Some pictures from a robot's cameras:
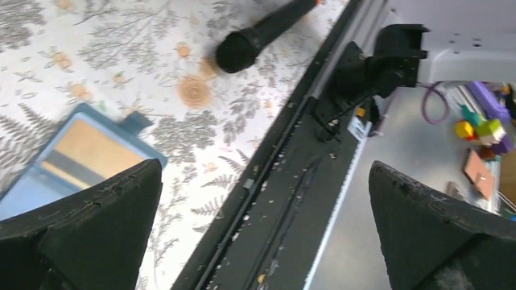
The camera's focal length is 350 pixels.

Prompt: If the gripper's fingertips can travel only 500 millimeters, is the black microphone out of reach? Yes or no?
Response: no

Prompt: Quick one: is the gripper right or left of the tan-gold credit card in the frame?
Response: right

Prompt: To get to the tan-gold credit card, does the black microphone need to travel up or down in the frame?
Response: down

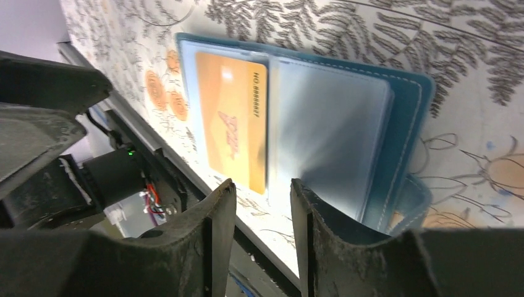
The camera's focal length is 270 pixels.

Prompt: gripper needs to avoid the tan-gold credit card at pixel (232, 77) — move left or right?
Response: right

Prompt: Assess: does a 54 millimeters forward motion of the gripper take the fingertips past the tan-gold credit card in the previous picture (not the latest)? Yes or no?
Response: no

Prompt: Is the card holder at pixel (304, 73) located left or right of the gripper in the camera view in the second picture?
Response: right

